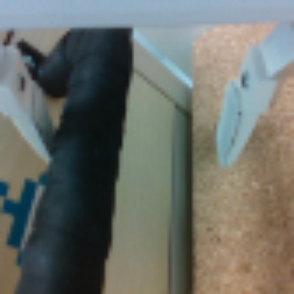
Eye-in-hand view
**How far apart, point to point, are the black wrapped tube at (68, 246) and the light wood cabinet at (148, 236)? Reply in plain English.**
My estimate is 15.6 cm.

